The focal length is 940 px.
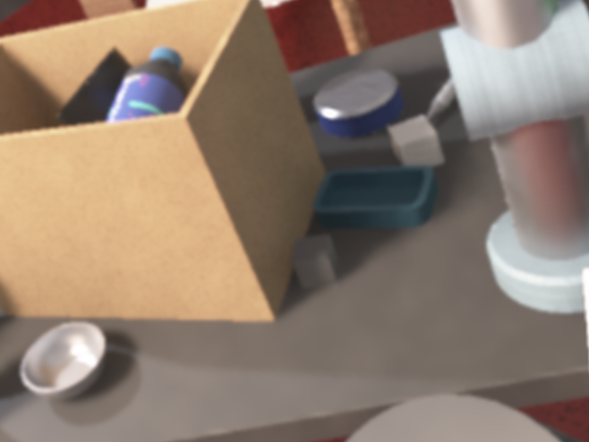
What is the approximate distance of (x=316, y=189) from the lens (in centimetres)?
96.5

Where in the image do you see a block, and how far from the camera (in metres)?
[415,143], 0.939 metres

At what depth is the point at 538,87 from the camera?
26.34 inches

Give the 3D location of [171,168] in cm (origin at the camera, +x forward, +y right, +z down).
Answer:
(76.0, -9.8, -4.1)

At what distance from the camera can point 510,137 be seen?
27.97 inches

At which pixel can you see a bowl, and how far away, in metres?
[64, 361], 0.876 metres

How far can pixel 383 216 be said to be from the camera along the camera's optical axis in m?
0.898

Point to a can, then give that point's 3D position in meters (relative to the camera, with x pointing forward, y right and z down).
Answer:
(359,103), at (1.012, 0.061, -0.121)

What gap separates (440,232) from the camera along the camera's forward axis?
88.4 centimetres

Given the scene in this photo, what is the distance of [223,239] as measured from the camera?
31.48 inches

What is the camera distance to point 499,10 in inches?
25.83

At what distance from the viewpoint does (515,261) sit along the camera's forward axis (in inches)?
30.85

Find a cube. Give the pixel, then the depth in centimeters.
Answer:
[316, 261], 85.4 centimeters
